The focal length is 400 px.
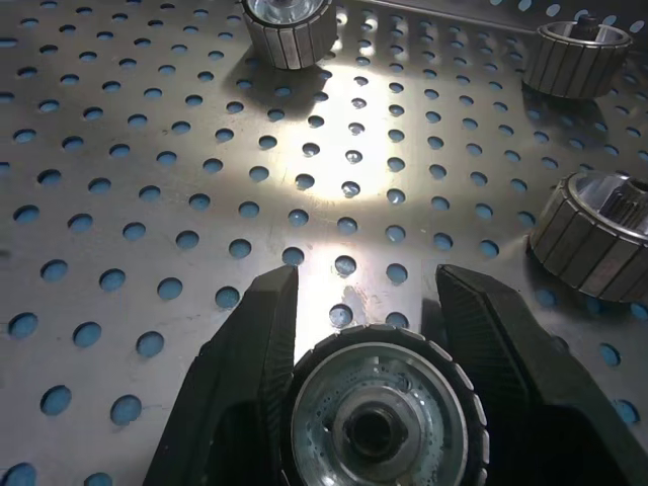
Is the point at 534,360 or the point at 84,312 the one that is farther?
the point at 84,312

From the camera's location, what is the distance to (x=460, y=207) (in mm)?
136

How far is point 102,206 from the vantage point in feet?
0.40

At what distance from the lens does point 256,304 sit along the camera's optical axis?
0.297 feet

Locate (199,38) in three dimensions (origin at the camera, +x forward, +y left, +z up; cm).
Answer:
(17.5, 5.4, 9.4)

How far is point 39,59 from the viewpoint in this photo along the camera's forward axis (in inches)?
6.20

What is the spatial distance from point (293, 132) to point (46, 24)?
0.12 metres

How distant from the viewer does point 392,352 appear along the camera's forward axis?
0.09 meters

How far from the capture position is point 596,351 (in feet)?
0.37

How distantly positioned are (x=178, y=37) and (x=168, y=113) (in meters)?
0.05

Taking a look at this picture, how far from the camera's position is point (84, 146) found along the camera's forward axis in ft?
0.44

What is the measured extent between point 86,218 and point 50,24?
11.0 centimetres

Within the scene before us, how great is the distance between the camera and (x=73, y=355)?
0.320 ft

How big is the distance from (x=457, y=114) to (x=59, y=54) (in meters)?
0.17

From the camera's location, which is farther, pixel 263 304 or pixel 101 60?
pixel 101 60

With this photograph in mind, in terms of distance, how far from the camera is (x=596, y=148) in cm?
16.3

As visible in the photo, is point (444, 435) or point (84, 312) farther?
point (84, 312)

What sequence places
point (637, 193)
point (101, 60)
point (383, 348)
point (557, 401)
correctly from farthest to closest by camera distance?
point (101, 60), point (637, 193), point (383, 348), point (557, 401)

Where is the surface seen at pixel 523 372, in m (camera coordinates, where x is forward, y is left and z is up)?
(0.066, -0.034, -0.021)

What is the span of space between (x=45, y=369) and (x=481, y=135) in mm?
165

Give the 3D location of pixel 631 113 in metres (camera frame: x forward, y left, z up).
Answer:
(0.180, -0.144, 0.063)

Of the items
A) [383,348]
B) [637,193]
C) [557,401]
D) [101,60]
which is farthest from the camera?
[101,60]

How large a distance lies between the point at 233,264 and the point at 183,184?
3.5cm
